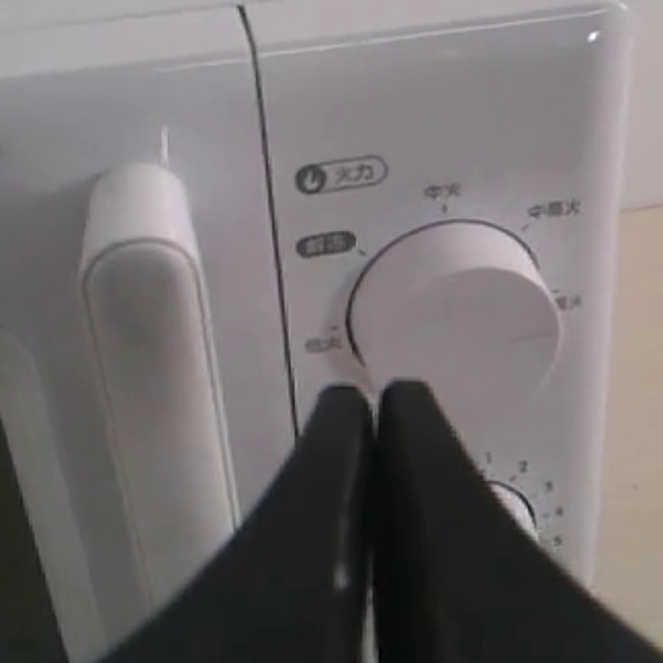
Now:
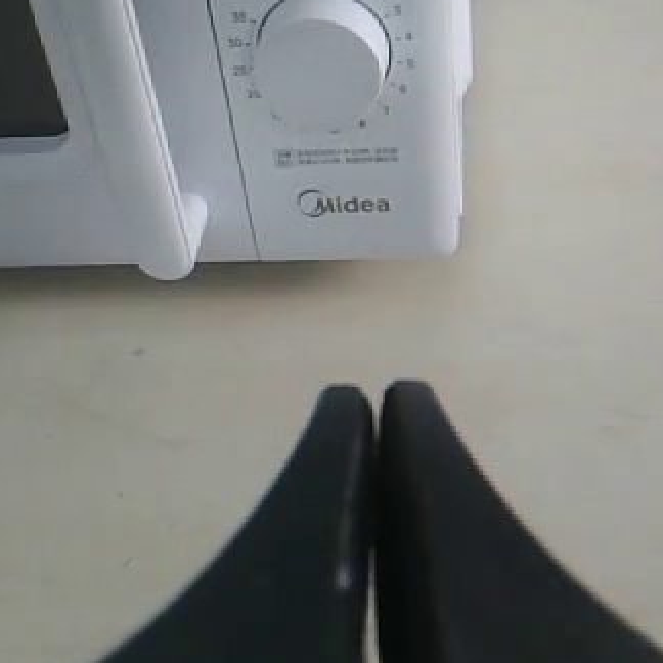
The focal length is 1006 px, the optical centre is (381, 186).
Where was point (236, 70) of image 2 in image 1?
hidden
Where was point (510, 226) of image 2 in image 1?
hidden
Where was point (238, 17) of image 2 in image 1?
hidden
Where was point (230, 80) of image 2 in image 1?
hidden
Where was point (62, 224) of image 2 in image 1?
out of view
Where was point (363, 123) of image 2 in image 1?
hidden
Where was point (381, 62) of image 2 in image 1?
hidden
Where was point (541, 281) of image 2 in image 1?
out of view
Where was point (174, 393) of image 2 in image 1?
out of view
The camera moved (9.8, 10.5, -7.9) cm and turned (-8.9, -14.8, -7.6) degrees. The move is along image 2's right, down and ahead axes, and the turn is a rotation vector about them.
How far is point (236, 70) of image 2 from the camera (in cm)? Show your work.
Match in image 1: hidden, so can't triangulate
Estimated depth ≈ 35.3 cm
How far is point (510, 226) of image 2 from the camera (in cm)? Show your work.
Match in image 1: hidden, so can't triangulate
Estimated depth ≈ 44.5 cm
